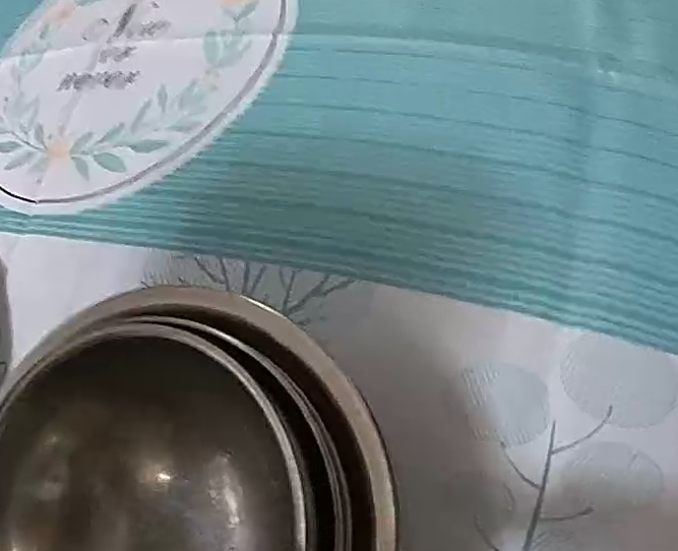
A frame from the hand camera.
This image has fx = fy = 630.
Query: Which of the two, pixel [479, 57] or pixel [93, 63], is further from the camera?
Result: pixel [93, 63]
Query: Of pixel [165, 461] and pixel [160, 183], which sits deeper in the scene?
Result: pixel [160, 183]
Query: What distance separates pixel [107, 82] from pixel [165, 461]?
Result: 22.8 cm
Query: Depth estimate for pixel [366, 272], please.
Result: 22.9 cm
